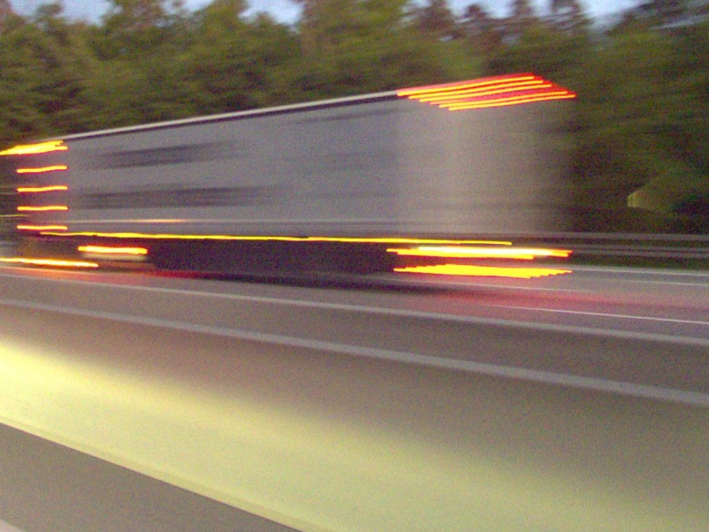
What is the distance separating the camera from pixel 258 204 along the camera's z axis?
16260 mm

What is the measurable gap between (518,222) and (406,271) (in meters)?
3.87

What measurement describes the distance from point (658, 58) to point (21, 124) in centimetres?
4687

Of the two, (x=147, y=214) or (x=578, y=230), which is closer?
(x=578, y=230)

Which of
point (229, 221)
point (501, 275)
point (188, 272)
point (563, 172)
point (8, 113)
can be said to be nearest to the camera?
point (563, 172)

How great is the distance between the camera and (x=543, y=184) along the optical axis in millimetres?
12824

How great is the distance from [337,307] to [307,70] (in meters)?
48.3

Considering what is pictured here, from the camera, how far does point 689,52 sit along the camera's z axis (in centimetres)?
3834

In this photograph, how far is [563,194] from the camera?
1268cm

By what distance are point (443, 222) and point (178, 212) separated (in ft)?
24.1

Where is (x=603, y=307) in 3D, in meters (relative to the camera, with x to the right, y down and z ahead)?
(4.30, 0.67, 13.43)

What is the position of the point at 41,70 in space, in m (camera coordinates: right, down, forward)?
(-27.66, -16.78, 59.56)

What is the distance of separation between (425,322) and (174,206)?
9.29m

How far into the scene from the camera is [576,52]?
1870 inches

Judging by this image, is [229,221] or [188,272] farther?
[188,272]

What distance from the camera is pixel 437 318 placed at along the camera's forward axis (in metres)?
11.1

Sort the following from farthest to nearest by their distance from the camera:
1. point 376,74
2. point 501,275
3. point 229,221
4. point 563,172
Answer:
point 376,74, point 229,221, point 501,275, point 563,172

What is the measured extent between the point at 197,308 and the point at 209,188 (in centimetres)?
569

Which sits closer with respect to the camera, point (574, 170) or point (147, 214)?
point (574, 170)

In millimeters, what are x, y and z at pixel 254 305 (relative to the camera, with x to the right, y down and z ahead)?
(-1804, 692, 12794)

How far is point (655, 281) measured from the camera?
20081 millimetres

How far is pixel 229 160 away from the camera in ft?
54.9

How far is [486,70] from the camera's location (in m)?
49.6
